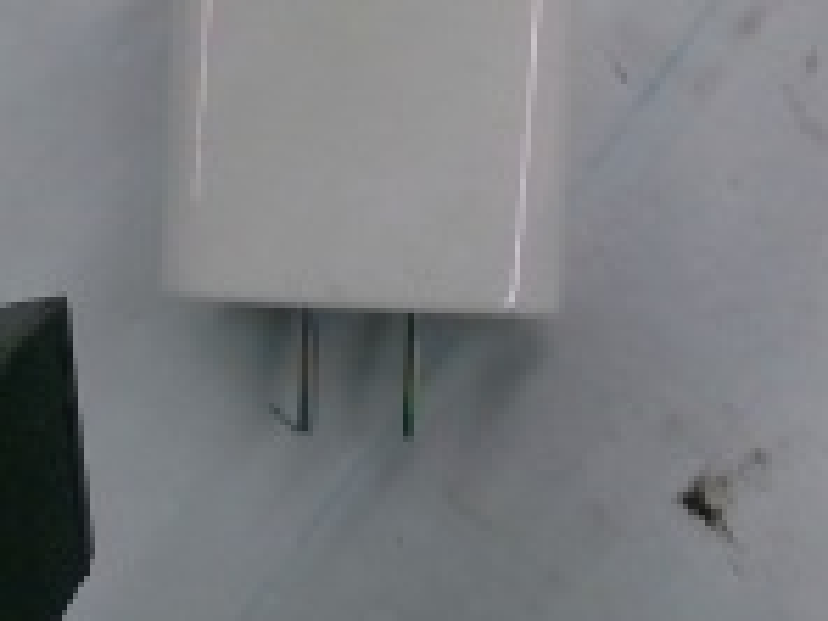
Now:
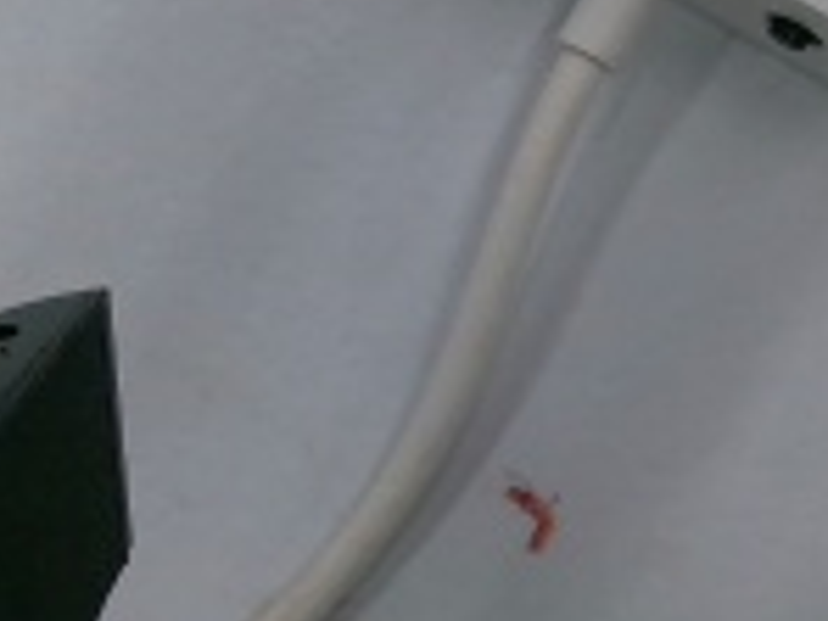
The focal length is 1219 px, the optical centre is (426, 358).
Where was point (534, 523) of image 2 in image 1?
out of view
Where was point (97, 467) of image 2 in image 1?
on the gripper
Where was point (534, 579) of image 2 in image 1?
out of view
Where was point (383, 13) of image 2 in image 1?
out of view
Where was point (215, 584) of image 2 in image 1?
out of view
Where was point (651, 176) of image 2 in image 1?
out of view
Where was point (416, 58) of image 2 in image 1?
out of view
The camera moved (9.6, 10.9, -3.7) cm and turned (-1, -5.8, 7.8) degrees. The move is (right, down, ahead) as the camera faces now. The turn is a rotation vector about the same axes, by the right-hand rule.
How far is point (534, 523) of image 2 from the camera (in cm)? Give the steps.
In image 1: out of view, so can't triangulate
Depth by eye ≈ 19.5 cm
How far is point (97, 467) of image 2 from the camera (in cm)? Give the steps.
In image 1: it moves with the camera, so can't triangulate
Depth by eye ≈ 11.6 cm
